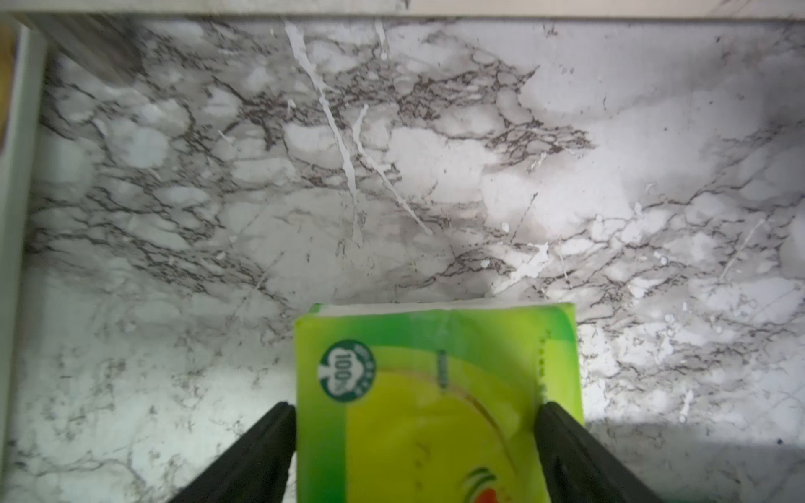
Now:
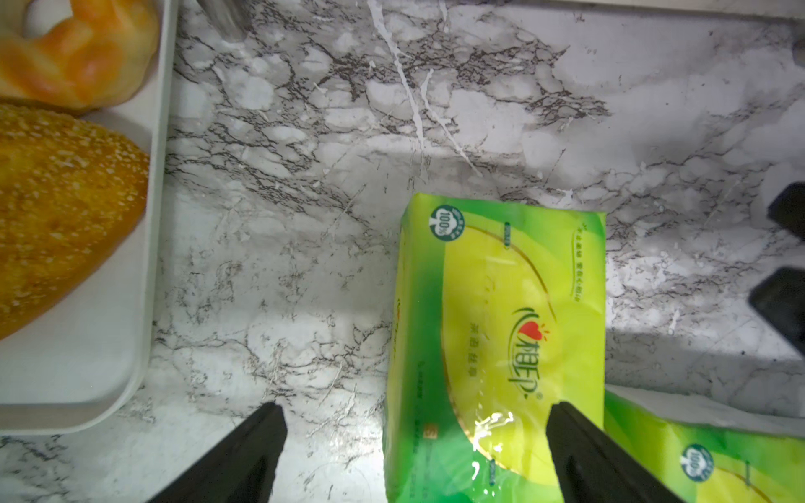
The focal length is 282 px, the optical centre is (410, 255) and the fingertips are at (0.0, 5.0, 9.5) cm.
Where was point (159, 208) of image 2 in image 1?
[15, 298]
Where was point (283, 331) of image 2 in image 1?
[177, 445]
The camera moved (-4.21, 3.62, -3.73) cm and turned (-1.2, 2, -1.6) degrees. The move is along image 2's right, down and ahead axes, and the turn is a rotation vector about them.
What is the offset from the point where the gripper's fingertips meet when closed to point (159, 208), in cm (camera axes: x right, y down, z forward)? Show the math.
Match in image 1: (15, 298)
Lens distortion: small
Corrected for the turn = (15, 298) rotated by (1.2, -2, 1.6) degrees = (-16, 282)
Disparity in x = -16 - 159 = -175 px
Pixels from centre = -16 - 410 = -426 px
Depth = (focal length · move right - pixels from centre · move ahead) / disparity = (282 · (-4.21) - (-426) · (-3.73)) / (-175) = (-1187.22 - 1588.98) / (-175) = -2776.2 / (-175) = 15.9 cm
Right of the camera ≈ -14.2 cm
Down from the camera ≈ -2.5 cm
Offset = (right, down, depth) - fingertips = (-14.2, -2.5, 15.9) - (0.0, 5.0, 9.5) = (-14.2, -7.5, 6.4) cm
Between the fingers? no
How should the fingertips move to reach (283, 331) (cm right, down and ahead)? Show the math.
Match in image 1: (177, 445)
Lens distortion: small
Corrected for the turn = (177, 445) rotated by (1.2, -2, 1.6) degrees = (158, 435)
Disparity in x = 158 - 283 = -125 px
Pixels from centre = 158 - 410 = -252 px
Depth = (focal length · move right - pixels from centre · move ahead) / disparity = (282 · (-4.21) - (-252) · (-3.73)) / (-125) = (-1187.22 - 939.96) / (-125) = -2127.18 / (-125) = 17.0 cm
Right of the camera ≈ -7.7 cm
Down from the camera ≈ 4.3 cm
Offset = (right, down, depth) - fingertips = (-7.7, 4.3, 17.0) - (0.0, 5.0, 9.5) = (-7.7, -0.7, 7.5) cm
Between the fingers? no
